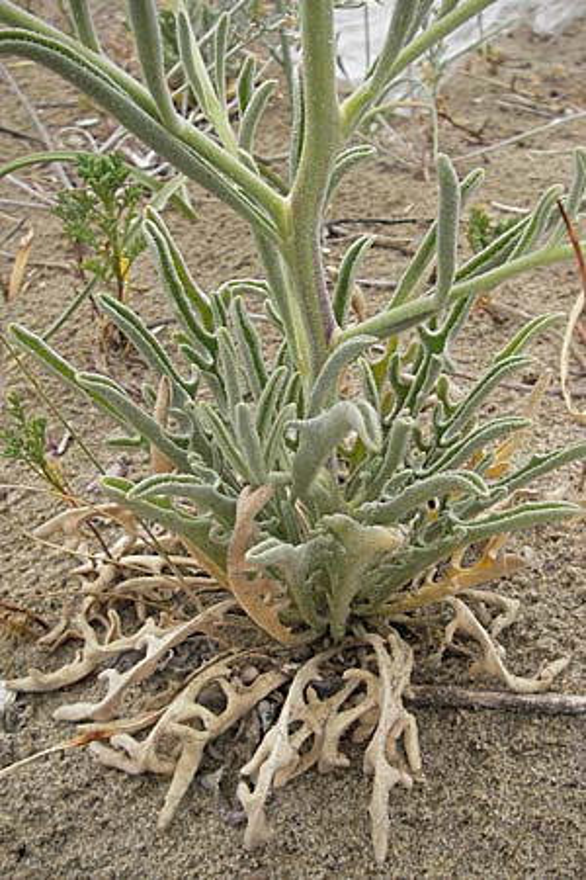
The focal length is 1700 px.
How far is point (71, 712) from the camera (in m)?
0.517
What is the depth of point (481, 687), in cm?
51.5
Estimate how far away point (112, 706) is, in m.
0.509
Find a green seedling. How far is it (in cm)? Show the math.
Location: (104, 220)
Opposite edges: (94, 155), (118, 298)
Size in pixels = sqrt((118 - 94)^2 + (298 - 155)^2) = 145 px
Actual size ≈ 5.4 cm
Distance from the camera = focal length * actual size / size in pixels = 1700 * 5.4 / 145 = 63.3 cm
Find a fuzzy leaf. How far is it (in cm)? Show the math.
Location: (331, 437)
Opposite edges: (293, 470), (372, 407)
Size in pixels = sqrt((372 - 293)^2 + (470 - 407)^2) = 101 px
Actual size ≈ 2.5 cm
Distance from the camera = focal length * actual size / size in pixels = 1700 * 2.5 / 101 = 42.1 cm
